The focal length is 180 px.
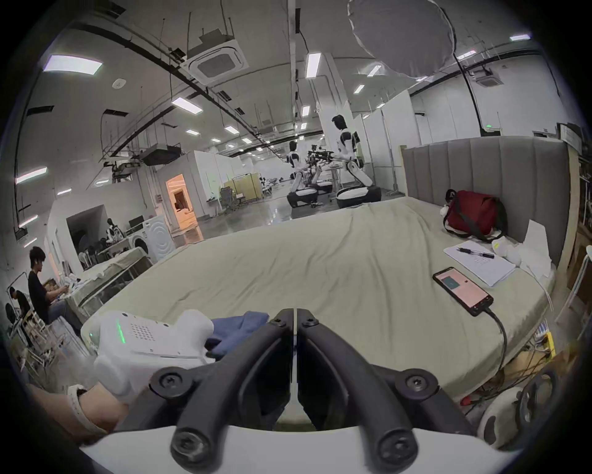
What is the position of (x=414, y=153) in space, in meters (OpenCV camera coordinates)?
(0.753, -0.532, 0.863)

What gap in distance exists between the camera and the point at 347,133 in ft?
7.164

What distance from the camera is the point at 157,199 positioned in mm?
6160

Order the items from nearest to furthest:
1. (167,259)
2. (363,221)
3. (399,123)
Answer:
1. (363,221)
2. (167,259)
3. (399,123)

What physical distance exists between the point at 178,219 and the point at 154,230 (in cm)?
547.1

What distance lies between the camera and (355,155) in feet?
7.693

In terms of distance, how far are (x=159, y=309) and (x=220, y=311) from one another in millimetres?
303

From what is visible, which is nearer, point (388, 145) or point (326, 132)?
point (388, 145)

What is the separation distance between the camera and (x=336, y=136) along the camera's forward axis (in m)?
5.243

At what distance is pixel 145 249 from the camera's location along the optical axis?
2177mm

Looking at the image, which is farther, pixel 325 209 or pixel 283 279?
pixel 325 209

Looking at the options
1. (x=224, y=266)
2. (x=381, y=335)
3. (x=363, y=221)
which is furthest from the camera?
(x=363, y=221)

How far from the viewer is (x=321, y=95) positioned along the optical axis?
4.759 metres

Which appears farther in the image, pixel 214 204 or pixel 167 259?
pixel 214 204

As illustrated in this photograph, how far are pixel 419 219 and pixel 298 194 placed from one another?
3.402 metres

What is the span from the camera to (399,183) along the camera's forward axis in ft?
9.532

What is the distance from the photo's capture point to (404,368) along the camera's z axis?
186 mm

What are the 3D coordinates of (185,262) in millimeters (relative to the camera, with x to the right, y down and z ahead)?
(-679, 156, 926)

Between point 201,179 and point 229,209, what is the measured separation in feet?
5.946

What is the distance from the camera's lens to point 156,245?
227.1 cm

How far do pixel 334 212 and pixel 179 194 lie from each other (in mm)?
8221

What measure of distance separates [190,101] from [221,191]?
3954mm

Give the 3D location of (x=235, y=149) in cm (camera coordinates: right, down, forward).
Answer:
(-301.4, -431.2, 761.8)
